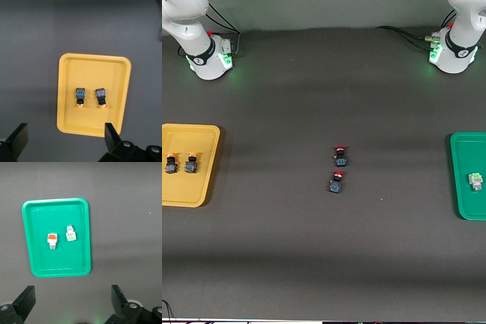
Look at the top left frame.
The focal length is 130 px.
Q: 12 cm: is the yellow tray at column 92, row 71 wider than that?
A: yes
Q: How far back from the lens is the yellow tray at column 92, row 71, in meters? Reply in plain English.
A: The yellow tray at column 92, row 71 lies at roughly 0.517 m from the camera.
